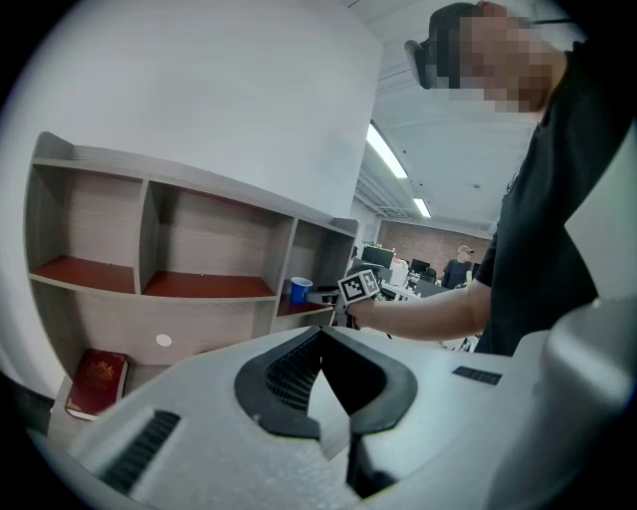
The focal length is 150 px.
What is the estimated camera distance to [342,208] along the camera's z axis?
0.639 m

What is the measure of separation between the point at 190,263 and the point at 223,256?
9.1 cm

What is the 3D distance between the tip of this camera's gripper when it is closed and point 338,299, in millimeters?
276

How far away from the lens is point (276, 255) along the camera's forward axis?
395 mm

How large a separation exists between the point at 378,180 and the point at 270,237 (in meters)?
3.543

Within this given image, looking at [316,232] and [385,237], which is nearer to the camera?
[316,232]

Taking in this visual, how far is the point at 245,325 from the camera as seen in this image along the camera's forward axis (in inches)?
18.16

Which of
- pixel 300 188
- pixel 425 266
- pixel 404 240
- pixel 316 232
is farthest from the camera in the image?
pixel 404 240

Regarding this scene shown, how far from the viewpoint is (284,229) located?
378 mm

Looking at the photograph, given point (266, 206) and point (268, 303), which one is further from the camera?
point (268, 303)

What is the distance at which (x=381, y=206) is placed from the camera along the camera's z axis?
4.087 meters

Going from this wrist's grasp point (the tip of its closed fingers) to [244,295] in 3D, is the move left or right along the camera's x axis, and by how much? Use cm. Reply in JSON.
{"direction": "left", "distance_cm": 18.4}

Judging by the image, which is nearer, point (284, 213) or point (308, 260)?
point (284, 213)

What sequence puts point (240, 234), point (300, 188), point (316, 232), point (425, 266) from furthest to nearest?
point (425, 266) > point (316, 232) > point (300, 188) > point (240, 234)

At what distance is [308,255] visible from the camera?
0.582 meters

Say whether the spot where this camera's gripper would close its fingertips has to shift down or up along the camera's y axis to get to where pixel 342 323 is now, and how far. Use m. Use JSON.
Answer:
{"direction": "down", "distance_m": 0.142}

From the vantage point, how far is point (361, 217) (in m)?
4.395

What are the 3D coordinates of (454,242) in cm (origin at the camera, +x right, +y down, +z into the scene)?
(396.9, -30.5, 350.7)

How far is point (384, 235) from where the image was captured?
4.711 metres

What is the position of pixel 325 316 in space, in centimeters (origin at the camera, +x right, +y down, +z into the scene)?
(3.0, 25.5, 57.6)

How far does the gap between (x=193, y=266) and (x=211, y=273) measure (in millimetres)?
53

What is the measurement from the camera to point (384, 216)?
465.9cm

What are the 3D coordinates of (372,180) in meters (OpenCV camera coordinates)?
(1.211, -1.615, 3.060)

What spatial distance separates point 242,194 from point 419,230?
199.27 inches

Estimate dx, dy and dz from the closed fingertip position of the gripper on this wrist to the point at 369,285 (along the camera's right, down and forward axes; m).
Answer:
(0.120, 0.027, 0.248)

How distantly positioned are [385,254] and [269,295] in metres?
2.521

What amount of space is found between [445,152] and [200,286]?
2907 millimetres
